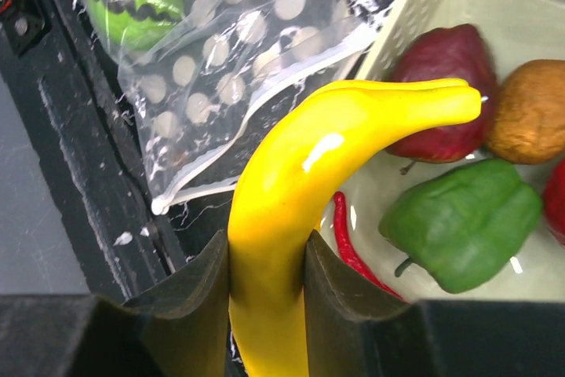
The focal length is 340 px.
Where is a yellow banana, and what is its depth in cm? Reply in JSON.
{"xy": [359, 114], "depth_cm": 10.9}
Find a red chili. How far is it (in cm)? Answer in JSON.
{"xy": [337, 221], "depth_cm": 28.0}
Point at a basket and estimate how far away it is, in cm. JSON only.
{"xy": [532, 29], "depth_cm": 23.3}
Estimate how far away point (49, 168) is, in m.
0.43
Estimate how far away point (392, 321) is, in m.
0.04
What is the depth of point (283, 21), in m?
0.30
